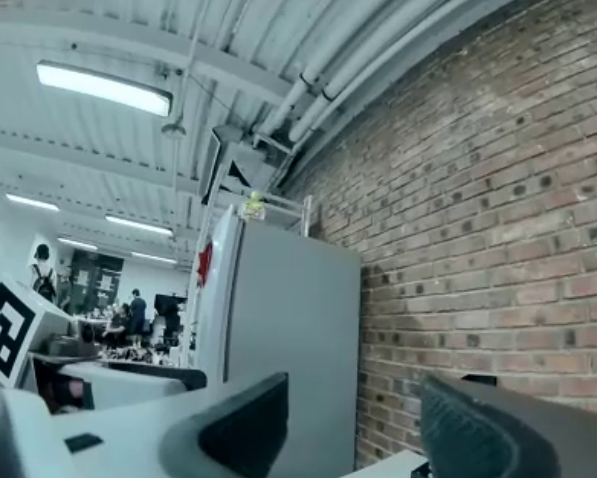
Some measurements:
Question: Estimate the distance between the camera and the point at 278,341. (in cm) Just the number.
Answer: 68.5

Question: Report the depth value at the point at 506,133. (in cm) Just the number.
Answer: 52.5

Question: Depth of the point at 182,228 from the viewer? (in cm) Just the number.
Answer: 366.5

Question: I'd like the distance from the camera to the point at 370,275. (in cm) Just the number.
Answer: 95.0

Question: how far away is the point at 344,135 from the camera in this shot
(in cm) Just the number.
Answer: 153.0

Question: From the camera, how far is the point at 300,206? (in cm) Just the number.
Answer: 148.6

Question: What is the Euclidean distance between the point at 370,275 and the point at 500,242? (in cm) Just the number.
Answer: 54.8

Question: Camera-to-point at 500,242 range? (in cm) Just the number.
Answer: 48.9

